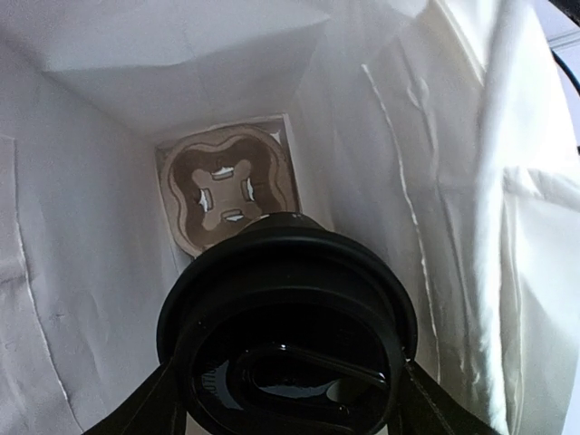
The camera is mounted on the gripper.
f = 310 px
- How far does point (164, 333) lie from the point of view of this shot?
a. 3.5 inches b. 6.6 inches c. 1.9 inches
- a
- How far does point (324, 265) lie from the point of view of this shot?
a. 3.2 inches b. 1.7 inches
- a
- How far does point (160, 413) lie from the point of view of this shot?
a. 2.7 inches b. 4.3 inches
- a
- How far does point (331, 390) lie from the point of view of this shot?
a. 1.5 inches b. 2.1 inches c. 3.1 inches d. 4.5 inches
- c
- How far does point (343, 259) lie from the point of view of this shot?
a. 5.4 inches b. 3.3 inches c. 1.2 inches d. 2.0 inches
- b
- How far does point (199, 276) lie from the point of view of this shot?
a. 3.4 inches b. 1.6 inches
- a
